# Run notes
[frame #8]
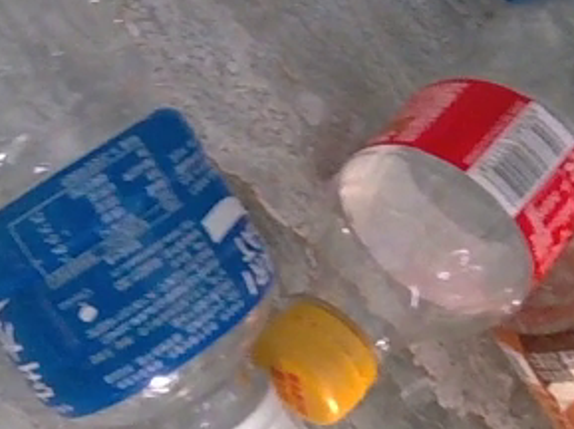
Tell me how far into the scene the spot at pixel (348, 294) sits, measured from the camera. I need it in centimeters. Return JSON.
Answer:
{"result_cm": 22.2}
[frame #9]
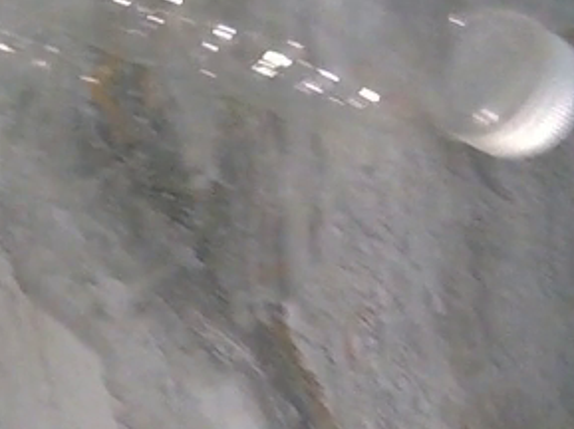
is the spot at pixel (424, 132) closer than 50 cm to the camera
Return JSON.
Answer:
{"result": true}
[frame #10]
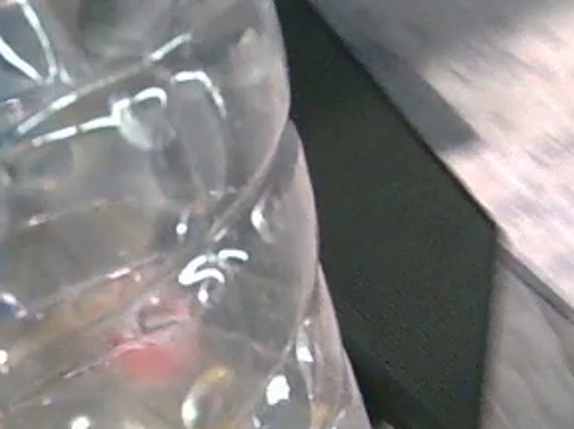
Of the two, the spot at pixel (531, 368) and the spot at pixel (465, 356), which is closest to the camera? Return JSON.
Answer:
{"result": "spot at pixel (465, 356)"}
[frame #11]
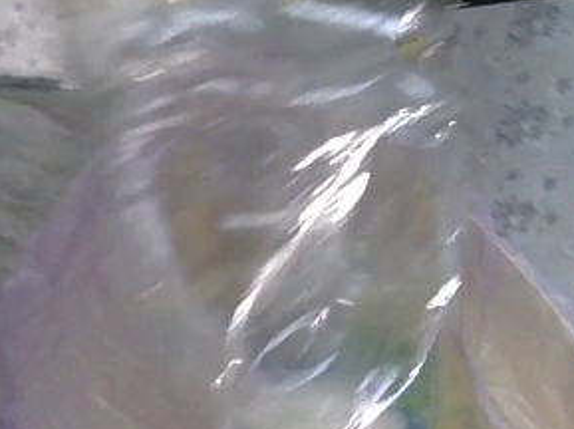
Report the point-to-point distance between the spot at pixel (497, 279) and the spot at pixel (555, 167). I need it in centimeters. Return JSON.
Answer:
{"result_cm": 38.6}
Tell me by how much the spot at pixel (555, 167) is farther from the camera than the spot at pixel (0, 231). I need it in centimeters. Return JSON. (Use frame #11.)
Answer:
{"result_cm": 11.7}
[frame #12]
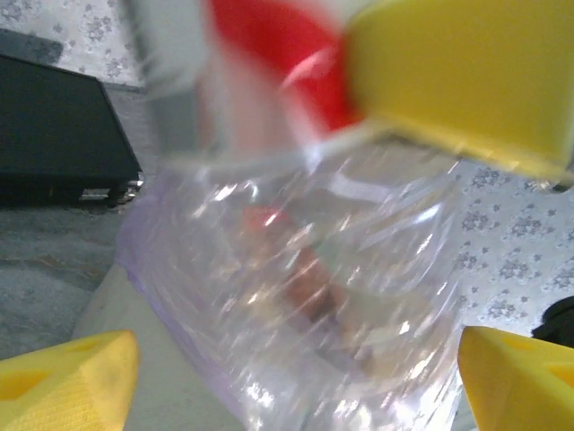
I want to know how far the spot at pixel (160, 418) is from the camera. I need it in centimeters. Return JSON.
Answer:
{"result_cm": 28.4}
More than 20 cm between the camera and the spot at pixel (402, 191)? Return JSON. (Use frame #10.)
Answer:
{"result": true}
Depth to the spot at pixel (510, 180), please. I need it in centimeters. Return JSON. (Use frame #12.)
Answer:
{"result_cm": 63.4}
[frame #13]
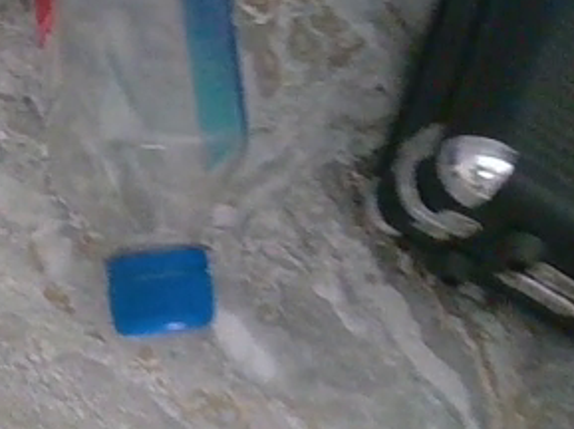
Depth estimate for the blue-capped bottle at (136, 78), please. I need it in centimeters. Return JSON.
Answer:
{"result_cm": 26.6}
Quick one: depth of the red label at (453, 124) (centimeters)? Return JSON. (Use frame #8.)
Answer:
{"result_cm": 21.5}
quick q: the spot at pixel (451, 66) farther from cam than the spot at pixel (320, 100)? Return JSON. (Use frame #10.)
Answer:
{"result": true}
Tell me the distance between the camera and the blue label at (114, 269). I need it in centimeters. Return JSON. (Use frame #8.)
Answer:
{"result_cm": 14.9}
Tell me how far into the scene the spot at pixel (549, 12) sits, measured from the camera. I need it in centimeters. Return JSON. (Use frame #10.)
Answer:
{"result_cm": 55.1}
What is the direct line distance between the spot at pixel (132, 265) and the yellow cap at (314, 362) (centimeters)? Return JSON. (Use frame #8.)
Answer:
{"result_cm": 6.1}
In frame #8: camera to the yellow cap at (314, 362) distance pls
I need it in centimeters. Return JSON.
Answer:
{"result_cm": 19.2}
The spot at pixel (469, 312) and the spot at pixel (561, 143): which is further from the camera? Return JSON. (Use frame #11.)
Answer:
{"result": "spot at pixel (561, 143)"}
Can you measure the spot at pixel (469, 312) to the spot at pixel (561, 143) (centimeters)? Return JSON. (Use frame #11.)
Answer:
{"result_cm": 39.5}
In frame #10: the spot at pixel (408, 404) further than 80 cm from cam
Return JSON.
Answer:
{"result": false}
